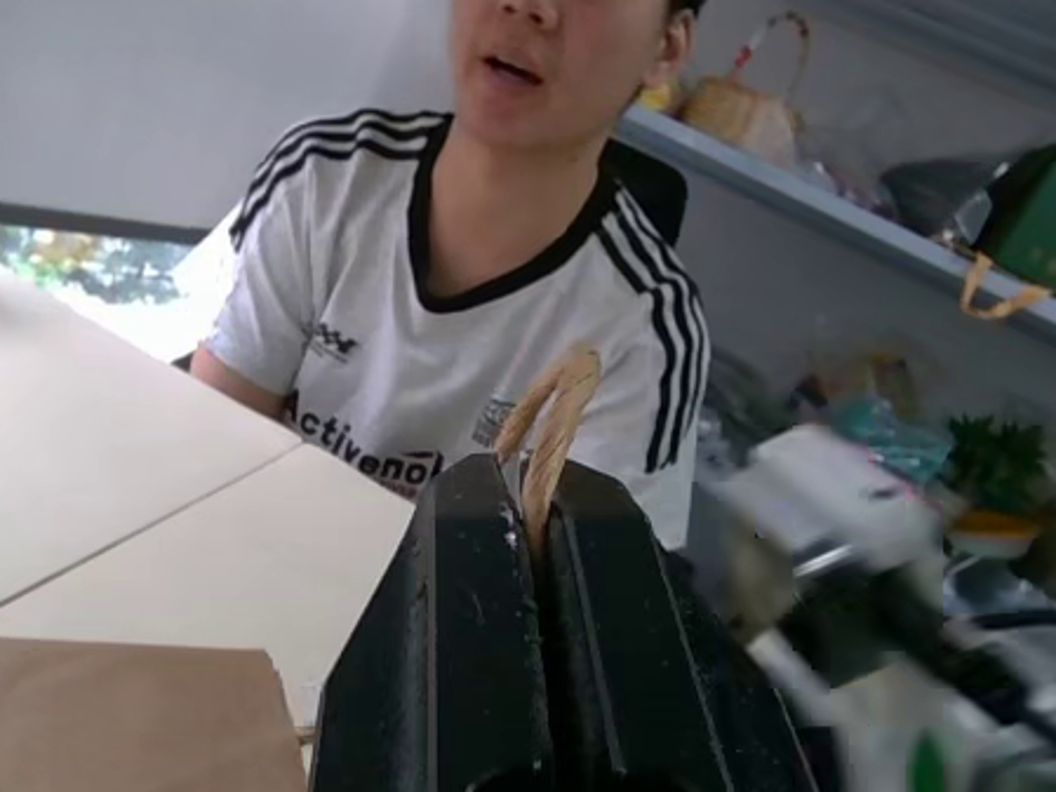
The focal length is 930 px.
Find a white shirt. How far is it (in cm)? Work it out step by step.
Location: (403, 379)
Opposite edges: (238, 268), (709, 361)
Span in pixels = √((709 − 238)² + (361 − 268)²) = 480 px
Real span ≈ 40.8 cm
Depth = focal length × real span / span in pixels = 930 × 40.8 / 480 = 79.0 cm
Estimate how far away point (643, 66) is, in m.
0.672
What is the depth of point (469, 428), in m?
0.823
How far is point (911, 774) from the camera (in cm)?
23.3
